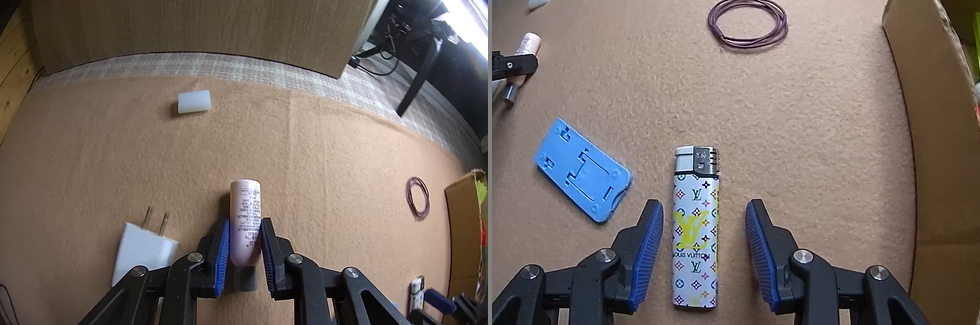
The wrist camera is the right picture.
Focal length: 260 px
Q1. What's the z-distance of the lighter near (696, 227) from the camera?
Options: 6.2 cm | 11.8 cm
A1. 11.8 cm

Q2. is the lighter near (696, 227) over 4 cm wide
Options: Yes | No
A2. No

